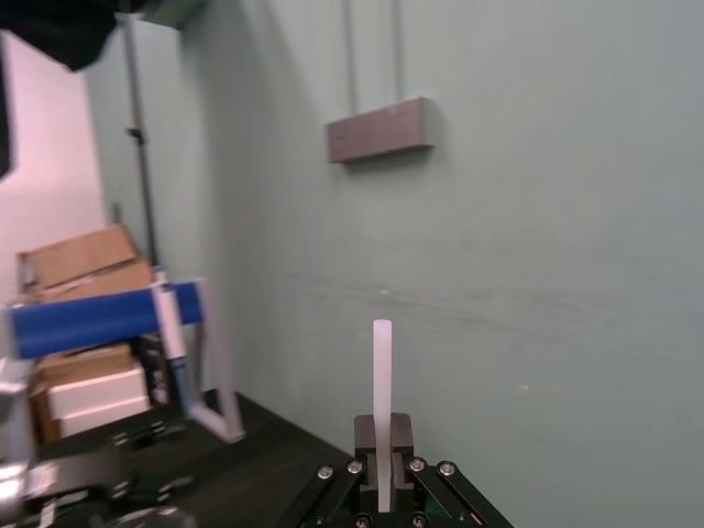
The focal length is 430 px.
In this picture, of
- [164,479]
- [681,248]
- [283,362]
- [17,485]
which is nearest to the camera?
[17,485]

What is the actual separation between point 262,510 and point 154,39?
1.710 metres

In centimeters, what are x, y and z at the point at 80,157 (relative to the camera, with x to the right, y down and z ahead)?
(-149.3, -61.4, 232.6)

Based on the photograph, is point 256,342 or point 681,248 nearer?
point 681,248

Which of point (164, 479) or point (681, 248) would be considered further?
point (164, 479)

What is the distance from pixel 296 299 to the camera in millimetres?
1192

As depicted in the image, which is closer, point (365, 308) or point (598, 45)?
point (598, 45)

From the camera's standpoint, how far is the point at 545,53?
0.640 m

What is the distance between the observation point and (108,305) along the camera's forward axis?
0.631 meters

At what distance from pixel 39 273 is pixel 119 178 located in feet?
2.461

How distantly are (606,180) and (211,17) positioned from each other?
1230 mm

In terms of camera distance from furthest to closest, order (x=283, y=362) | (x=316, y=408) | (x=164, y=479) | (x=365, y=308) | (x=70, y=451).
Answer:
1. (x=283, y=362)
2. (x=316, y=408)
3. (x=365, y=308)
4. (x=70, y=451)
5. (x=164, y=479)

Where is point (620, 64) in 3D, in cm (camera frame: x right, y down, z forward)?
(35.3, -27.6, 57.3)

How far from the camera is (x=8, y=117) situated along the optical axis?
1115 mm

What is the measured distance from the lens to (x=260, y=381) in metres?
1.416

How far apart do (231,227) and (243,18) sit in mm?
602

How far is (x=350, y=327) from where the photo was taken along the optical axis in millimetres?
1046

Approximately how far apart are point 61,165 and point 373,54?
6.956 feet

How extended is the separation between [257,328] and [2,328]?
845mm

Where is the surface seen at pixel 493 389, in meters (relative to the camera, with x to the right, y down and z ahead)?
(0.249, 0.216, 0.785)

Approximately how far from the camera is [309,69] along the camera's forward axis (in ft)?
3.338

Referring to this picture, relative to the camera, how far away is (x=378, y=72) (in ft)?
2.856

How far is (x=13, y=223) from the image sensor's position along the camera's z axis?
2.155m
